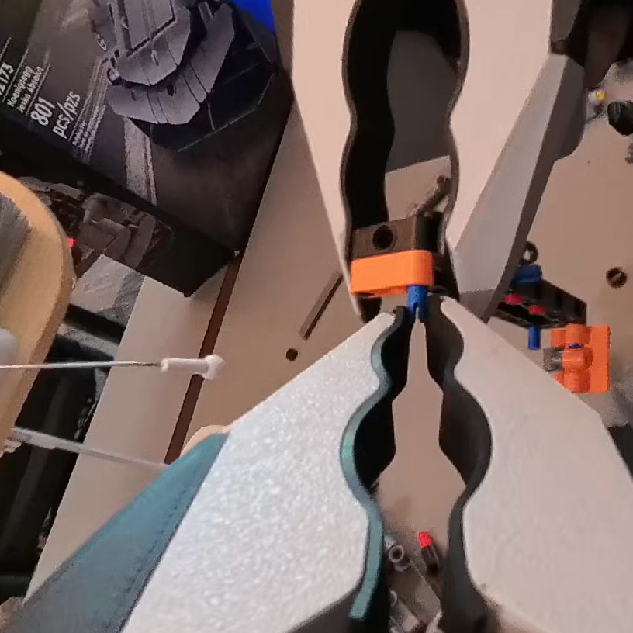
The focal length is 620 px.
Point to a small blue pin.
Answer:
[416, 298]

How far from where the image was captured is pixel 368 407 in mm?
99

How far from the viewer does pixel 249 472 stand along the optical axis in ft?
0.289

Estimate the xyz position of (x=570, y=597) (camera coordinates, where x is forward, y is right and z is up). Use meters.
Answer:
(0.063, 0.029, -0.032)

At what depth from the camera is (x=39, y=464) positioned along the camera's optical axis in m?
1.245

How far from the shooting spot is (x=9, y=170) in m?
0.460

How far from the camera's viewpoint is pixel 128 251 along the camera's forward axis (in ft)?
1.707

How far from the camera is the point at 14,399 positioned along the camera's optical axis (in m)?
0.266

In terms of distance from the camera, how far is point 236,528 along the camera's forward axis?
0.079m

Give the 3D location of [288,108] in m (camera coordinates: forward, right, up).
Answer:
(0.573, -0.017, 0.175)

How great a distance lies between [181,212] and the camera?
50.1 centimetres
